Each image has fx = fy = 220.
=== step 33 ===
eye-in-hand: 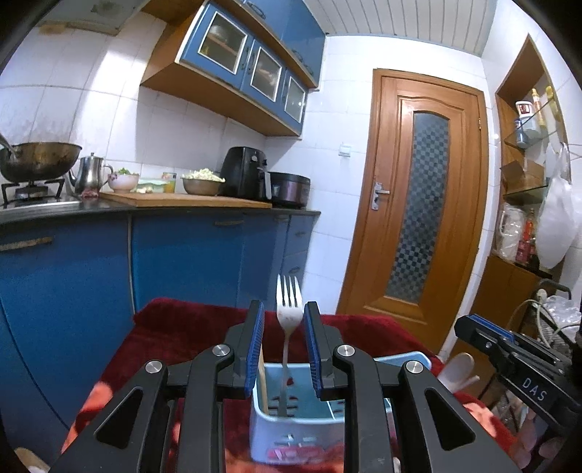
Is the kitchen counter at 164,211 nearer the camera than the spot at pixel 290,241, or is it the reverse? the kitchen counter at 164,211
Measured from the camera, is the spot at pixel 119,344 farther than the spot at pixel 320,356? yes
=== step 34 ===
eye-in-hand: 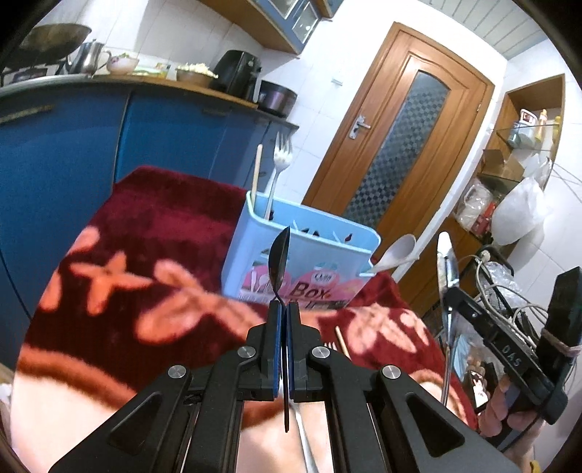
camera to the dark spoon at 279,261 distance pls approx. 13.0cm
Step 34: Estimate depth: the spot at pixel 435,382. approx. 24.3cm
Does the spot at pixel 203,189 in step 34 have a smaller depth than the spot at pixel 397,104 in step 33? yes
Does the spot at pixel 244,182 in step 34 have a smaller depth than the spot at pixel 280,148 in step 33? yes
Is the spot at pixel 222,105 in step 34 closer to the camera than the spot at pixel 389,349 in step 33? no
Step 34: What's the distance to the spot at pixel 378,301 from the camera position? approx. 39.3cm
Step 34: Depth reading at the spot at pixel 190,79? approx. 67.0cm
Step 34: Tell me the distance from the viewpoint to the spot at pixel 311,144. approx. 142.5cm
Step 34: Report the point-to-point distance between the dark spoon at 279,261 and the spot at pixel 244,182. approx. 122.3cm
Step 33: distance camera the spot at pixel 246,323 approx. 9.8cm
